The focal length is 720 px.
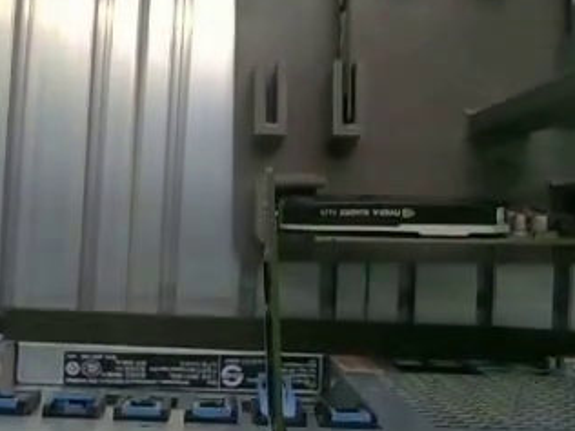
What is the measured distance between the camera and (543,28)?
366 mm

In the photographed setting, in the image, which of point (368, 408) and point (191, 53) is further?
point (191, 53)

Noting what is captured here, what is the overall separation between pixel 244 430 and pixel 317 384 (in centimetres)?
13.7

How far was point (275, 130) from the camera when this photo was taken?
12.98 inches

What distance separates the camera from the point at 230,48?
0.354m

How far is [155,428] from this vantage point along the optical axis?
0.647 ft

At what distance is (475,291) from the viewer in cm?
36.9

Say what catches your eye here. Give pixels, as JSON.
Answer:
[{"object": "ram", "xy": [273, 339]}]

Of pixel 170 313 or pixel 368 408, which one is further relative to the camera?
pixel 170 313

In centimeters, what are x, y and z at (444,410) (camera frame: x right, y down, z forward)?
(5.2, 6.4, 24.2)

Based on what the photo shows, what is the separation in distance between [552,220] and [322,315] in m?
0.119

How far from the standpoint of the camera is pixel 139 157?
0.350 m

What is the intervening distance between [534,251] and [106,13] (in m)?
0.247

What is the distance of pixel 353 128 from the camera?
0.334 metres

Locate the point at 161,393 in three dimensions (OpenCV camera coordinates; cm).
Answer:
(-5.9, 8.3, 33.3)

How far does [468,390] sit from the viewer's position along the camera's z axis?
0.276 m

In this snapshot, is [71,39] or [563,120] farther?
[71,39]

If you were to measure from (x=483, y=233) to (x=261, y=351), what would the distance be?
11.9 centimetres
